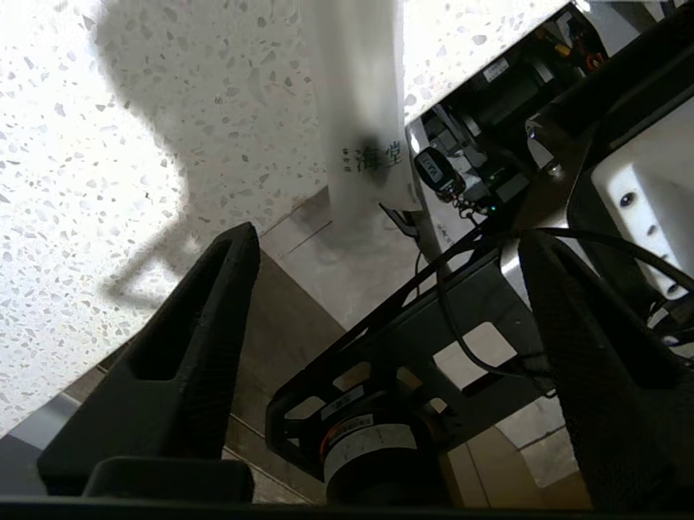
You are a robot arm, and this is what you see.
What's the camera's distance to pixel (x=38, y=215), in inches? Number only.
7.5

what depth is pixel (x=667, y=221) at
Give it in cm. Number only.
29.2

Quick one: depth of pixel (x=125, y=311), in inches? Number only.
8.6

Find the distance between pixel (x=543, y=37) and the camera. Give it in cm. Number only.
82.6

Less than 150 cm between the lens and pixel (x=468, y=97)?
yep

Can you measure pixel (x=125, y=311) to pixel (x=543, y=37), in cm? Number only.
86.6

